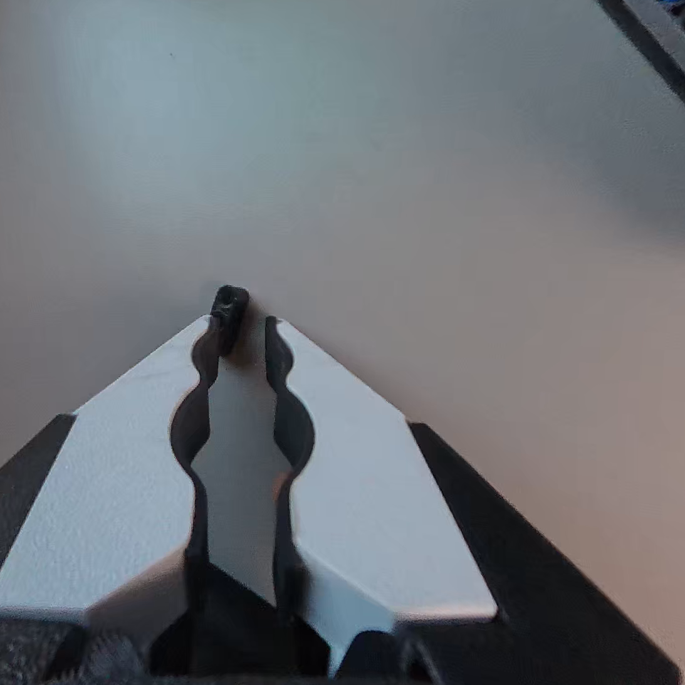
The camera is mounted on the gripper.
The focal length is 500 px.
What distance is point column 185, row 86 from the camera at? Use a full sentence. From the viewpoint of this photo, point column 185, row 86 is 6.4 inches away.
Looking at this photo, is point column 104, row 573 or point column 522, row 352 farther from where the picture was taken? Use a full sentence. From the camera's viewpoint, the farther of point column 104, row 573 and point column 522, row 352 is point column 522, row 352.
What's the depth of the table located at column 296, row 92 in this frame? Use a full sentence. The distance from the camera to the table located at column 296, row 92 is 6.0 inches.
